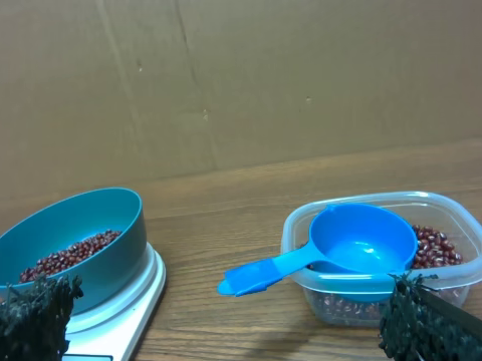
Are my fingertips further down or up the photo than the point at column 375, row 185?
In the photo, the fingertips appear further down.
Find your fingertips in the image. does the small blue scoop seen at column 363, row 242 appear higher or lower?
The small blue scoop seen at column 363, row 242 is higher in the image.
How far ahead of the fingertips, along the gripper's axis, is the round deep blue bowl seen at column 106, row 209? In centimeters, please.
Looks like 29.3 centimeters.
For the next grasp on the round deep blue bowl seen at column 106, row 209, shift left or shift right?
left
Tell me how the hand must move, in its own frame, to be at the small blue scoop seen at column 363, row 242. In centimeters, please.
In gripper coordinates, the offset from the fingertips to the small blue scoop seen at column 363, row 242 is 12.6 centimeters to the right, 11.6 centimeters down and 19.1 centimeters forward.
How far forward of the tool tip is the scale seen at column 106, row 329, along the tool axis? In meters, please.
0.151 meters more.
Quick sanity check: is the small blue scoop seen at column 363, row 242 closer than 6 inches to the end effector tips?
no
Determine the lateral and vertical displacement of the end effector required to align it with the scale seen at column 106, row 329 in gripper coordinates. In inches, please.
To center the scale seen at column 106, row 329 on the tool axis, the gripper moves 4.8 inches to the left and 7.5 inches down.
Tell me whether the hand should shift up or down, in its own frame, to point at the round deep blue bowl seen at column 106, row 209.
For pointing at the round deep blue bowl seen at column 106, row 209, the required vertical shift in the end effector's frame is down.
